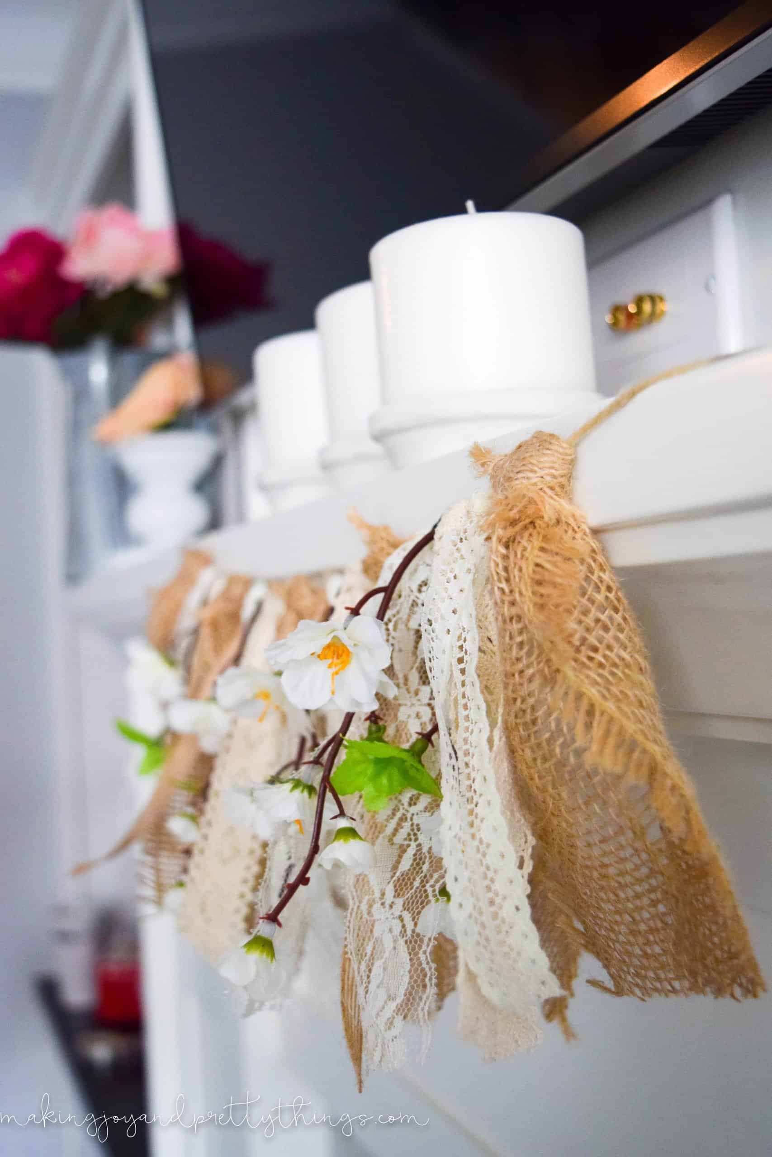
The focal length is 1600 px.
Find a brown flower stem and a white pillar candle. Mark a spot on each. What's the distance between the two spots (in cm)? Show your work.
Brown flower stem: at (338, 745), depth ≈ 54.3 cm
White pillar candle: at (479, 327), depth ≈ 61.7 cm
Difference across the image ≈ 16.2 cm
Depth difference = 61.7 − 54.3 = 7.4 cm
Total distance = √(difference across the image² + depth difference²) = √(16.2² + 7.4²) = 17.8 cm
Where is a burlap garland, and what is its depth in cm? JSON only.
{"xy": [597, 758], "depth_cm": 46.8}
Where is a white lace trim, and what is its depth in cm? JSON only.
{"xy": [478, 789], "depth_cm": 51.7}
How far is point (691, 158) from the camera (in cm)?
64.1
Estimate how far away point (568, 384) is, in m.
0.622
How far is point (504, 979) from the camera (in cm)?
51.2
